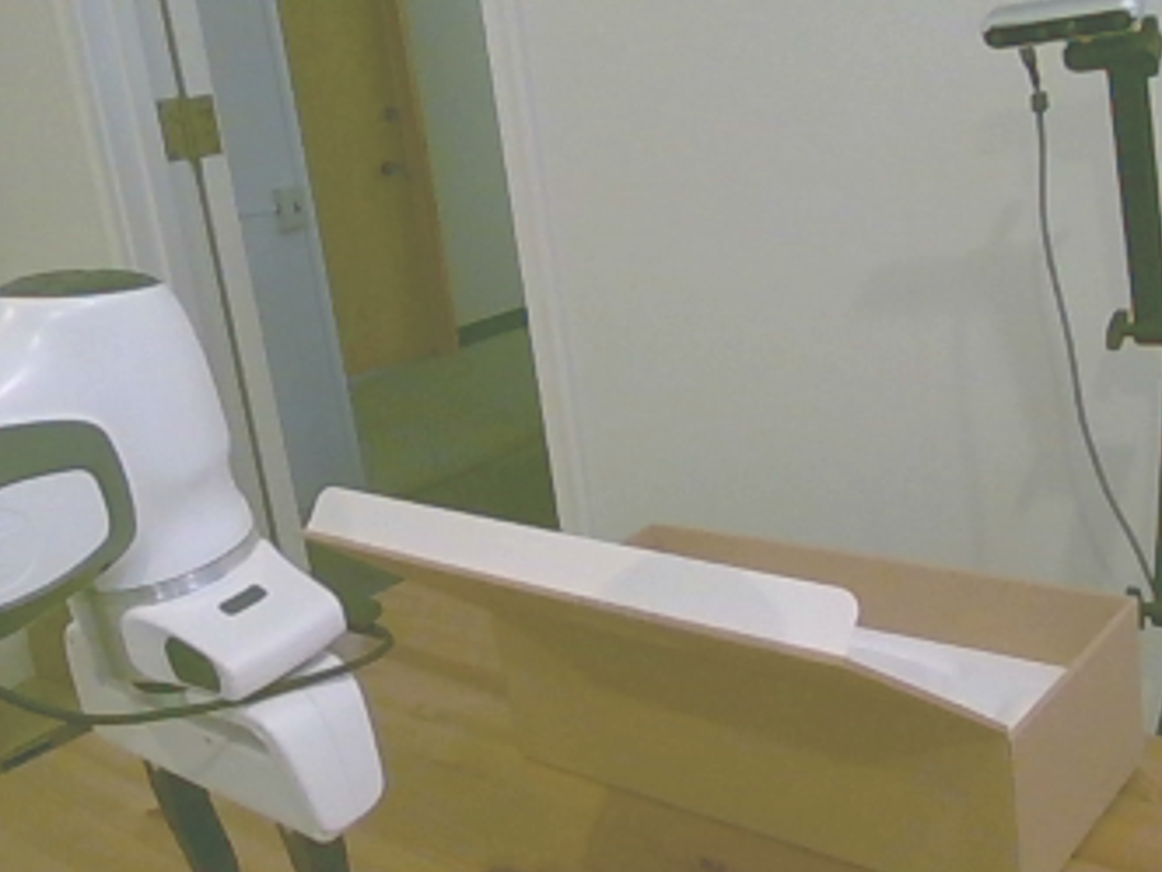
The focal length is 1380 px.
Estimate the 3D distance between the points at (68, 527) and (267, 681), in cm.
10.7
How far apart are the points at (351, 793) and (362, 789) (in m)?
0.006
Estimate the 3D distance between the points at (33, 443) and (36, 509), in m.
0.026
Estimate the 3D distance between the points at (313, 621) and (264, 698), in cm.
3.8
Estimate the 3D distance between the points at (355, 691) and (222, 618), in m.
0.067
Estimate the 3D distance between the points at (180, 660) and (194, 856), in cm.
18.0
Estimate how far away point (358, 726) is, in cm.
61.5
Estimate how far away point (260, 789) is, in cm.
63.2
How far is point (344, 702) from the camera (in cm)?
61.0
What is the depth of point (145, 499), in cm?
58.6
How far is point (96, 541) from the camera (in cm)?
55.3
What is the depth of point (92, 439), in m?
0.553
